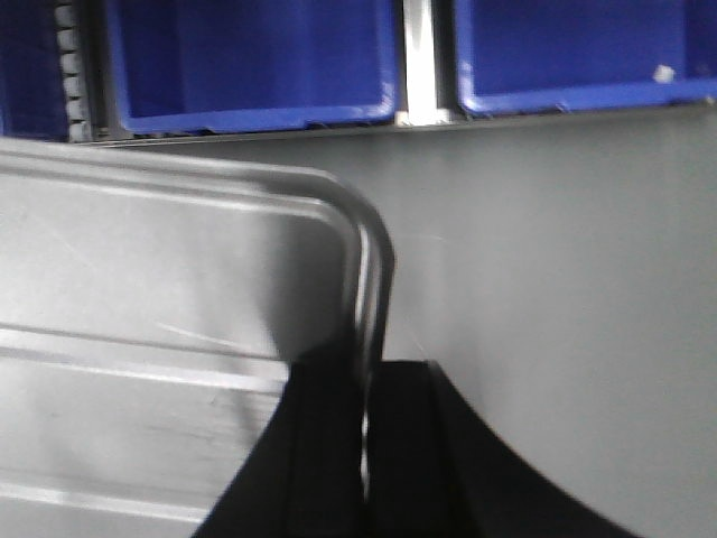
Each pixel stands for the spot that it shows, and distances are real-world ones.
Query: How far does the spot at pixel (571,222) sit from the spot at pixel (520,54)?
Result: 28.5 cm
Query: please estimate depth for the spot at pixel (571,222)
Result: 92.4 cm
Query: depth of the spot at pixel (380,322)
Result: 12.0 cm
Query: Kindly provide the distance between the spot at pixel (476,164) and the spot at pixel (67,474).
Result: 84.5 cm
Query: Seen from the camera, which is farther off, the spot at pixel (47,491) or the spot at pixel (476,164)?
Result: the spot at pixel (476,164)
